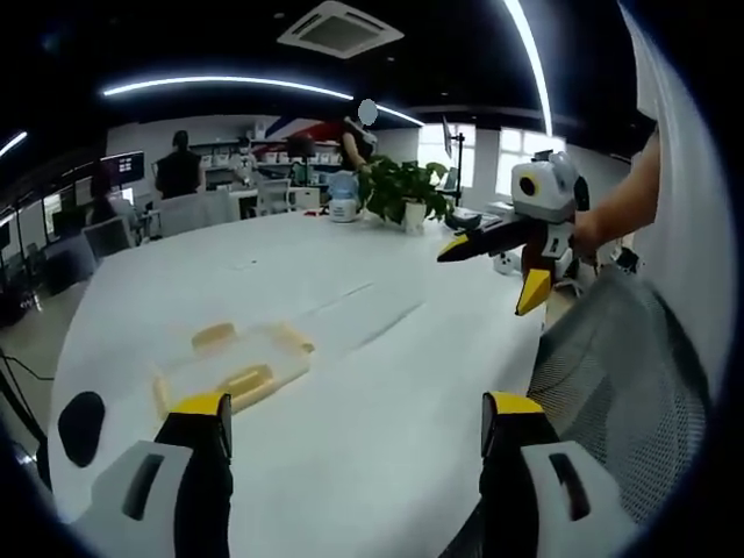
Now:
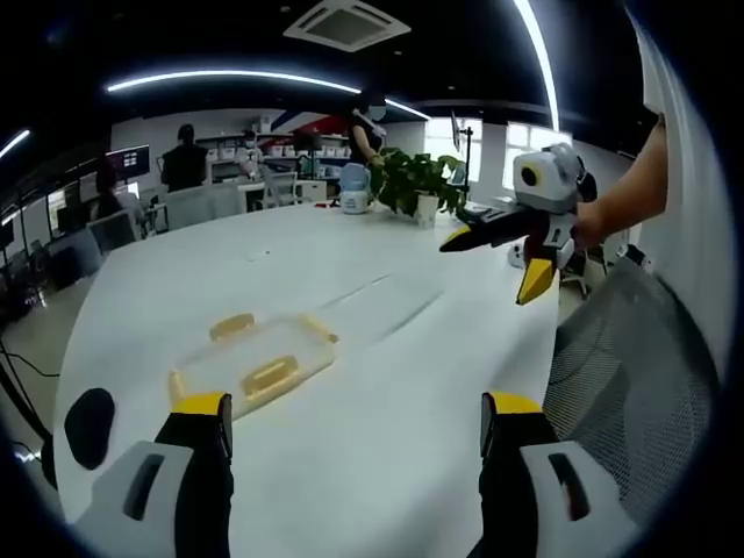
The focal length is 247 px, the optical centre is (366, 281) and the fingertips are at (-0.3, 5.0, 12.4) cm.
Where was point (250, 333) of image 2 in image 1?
[230, 341]
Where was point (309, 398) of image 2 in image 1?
[283, 405]
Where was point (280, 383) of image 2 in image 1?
[255, 390]
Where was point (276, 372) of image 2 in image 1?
[249, 380]
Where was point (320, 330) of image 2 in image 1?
[297, 339]
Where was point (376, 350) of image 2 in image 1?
[353, 358]
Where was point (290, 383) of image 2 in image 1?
[265, 390]
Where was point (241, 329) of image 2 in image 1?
[221, 338]
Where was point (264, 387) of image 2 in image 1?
[239, 394]
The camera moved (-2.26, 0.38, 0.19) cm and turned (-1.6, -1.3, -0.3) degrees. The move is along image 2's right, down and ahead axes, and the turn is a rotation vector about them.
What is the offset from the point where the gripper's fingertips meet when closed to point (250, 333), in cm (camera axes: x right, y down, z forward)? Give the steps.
Match in image 1: (230, 341)
Lens distortion: too large to triangulate
Depth by eye ~ 28.0 cm
Right of the camera ~ -14.5 cm
Down from the camera ~ 6.4 cm
From the fingertips = (right, down, depth) - fingertips = (-14.5, 6.4, 28.0) - (-0.3, 5.0, 12.4) = (-14.2, 1.4, 15.6) cm
Between the fingers? no
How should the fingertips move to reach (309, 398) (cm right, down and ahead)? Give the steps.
Match in image 1: (283, 405)
Lens distortion: too large to triangulate
Depth by eye ~ 21.3 cm
Right of the camera ~ -5.4 cm
Down from the camera ~ 11.1 cm
From the fingertips = (right, down, depth) - fingertips = (-5.4, 11.1, 21.3) - (-0.3, 5.0, 12.4) = (-5.1, 6.1, 8.9) cm
Between the fingers? no
